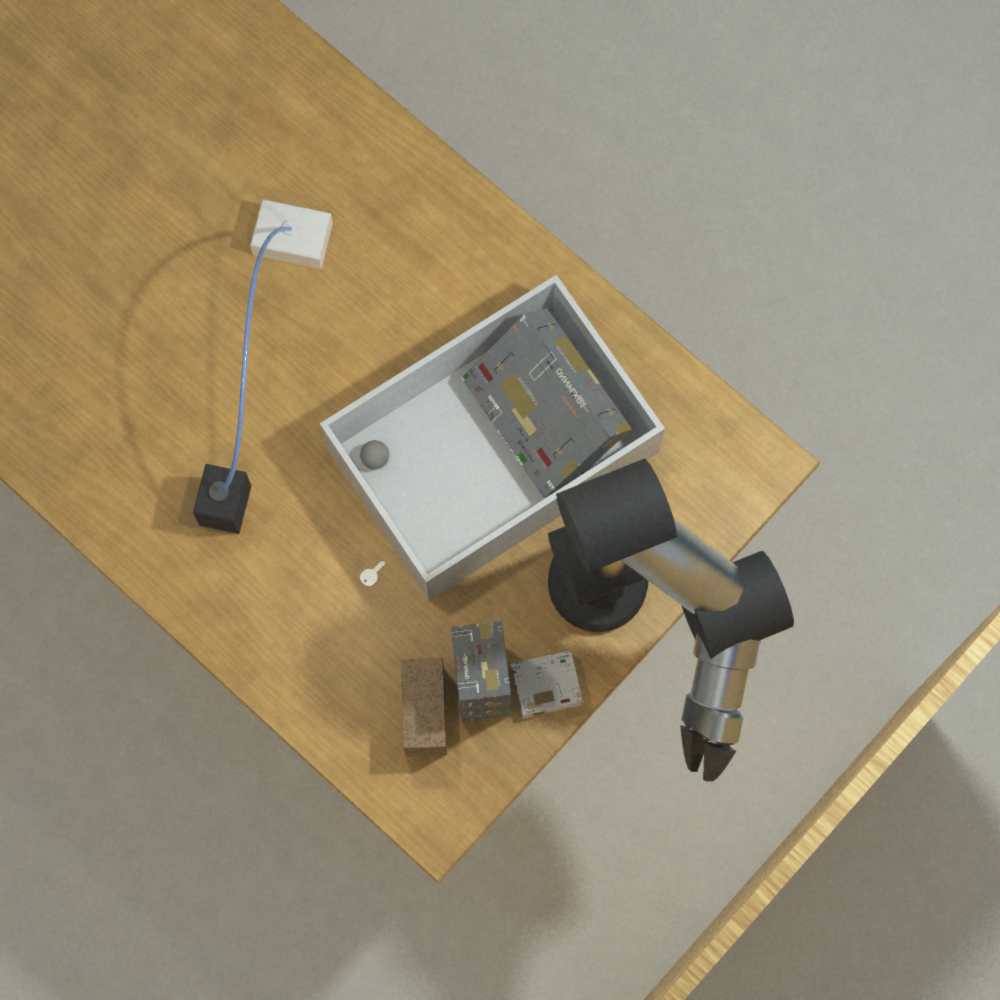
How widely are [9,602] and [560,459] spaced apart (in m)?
1.212

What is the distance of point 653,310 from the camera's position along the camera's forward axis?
416.7cm

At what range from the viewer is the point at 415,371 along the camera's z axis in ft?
10.688

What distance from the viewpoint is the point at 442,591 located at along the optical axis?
3.294 m

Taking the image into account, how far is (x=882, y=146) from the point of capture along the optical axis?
4.242m

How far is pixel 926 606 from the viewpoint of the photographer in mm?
4039

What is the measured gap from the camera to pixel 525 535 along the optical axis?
3.299 m

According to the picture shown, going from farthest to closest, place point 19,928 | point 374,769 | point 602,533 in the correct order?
point 19,928
point 374,769
point 602,533

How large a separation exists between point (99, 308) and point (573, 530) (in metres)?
0.900

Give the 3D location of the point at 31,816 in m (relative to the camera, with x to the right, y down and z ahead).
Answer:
(-0.764, 0.516, 3.953)

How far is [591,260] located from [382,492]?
39.43 inches

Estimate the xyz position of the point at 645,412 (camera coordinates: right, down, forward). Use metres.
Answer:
(0.195, -0.117, 3.243)

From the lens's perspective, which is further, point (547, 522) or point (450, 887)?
point (450, 887)

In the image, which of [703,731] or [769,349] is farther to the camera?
[769,349]

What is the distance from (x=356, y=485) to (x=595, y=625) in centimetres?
37.3

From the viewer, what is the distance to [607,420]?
321.9 centimetres

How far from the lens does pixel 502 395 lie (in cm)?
329.6

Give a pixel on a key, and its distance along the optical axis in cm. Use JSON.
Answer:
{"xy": [371, 575], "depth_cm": 330.2}
